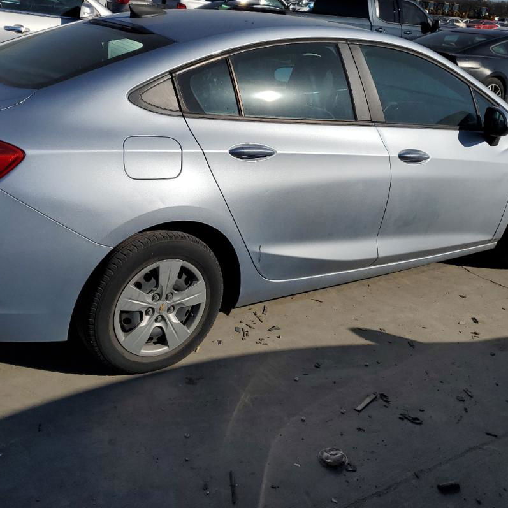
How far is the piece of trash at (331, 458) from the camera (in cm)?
282.8
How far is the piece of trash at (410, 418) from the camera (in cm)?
314.6
